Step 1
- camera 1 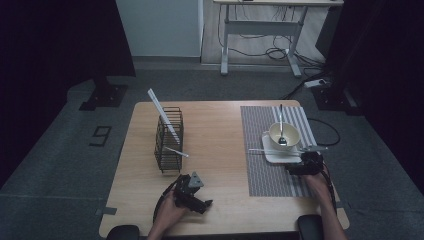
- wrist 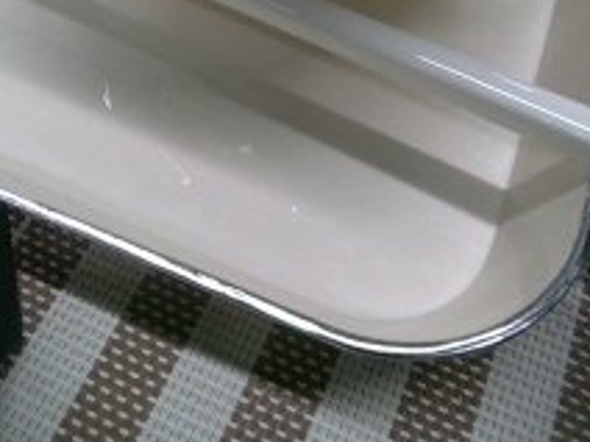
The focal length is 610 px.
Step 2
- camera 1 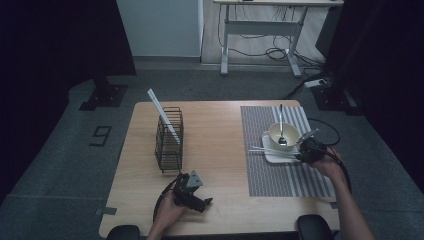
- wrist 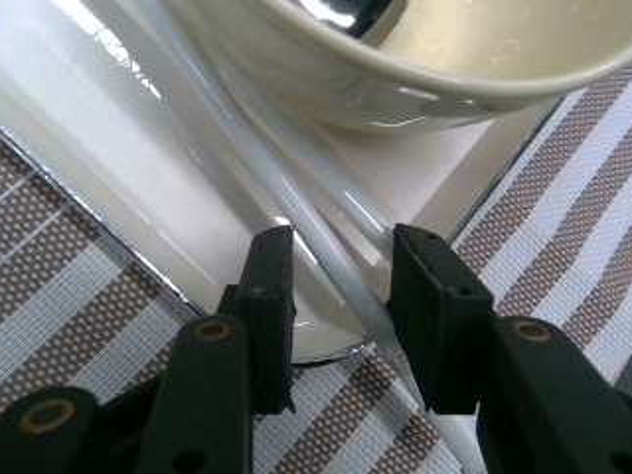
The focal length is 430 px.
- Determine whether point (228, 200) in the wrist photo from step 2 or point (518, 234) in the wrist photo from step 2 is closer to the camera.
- point (228, 200) in the wrist photo from step 2
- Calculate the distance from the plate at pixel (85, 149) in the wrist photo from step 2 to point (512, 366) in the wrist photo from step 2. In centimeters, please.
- about 11.5 centimeters
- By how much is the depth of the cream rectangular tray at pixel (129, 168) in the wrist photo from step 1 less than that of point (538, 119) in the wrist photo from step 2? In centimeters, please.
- 3.0 centimeters
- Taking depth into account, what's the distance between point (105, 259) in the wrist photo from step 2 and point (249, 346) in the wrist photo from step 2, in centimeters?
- about 6.8 centimeters
